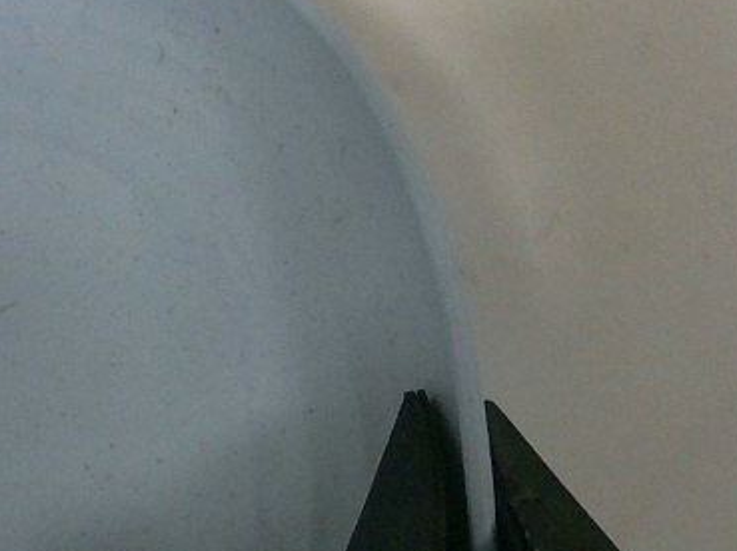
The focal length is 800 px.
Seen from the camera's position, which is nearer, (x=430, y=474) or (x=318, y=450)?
(x=430, y=474)

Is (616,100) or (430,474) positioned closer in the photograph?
(430,474)

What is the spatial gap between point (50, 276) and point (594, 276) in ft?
0.28

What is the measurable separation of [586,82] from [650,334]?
43 mm

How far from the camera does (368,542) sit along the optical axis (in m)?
0.07

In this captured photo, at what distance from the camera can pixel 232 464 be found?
0.11 meters

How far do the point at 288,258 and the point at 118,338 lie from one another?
3.0 cm

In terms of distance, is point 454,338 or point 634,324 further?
point 634,324

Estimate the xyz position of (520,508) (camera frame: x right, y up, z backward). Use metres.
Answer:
(0.015, -0.023, -0.079)

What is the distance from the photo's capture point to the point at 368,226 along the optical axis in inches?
4.36

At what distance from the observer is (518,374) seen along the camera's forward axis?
0.12 meters

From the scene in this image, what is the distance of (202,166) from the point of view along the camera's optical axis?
0.13 meters

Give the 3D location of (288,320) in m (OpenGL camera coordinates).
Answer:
(-0.012, -0.007, -0.117)

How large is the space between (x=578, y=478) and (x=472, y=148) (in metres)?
0.05

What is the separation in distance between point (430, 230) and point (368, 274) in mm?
12

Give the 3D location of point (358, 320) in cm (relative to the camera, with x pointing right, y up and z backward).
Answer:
(-0.1, -0.6, -11.1)

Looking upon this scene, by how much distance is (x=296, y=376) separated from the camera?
0.12m

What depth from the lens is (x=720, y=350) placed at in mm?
116

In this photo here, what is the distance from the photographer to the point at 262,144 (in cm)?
12.4

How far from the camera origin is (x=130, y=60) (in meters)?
0.14

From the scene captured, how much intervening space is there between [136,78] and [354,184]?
0.160 feet
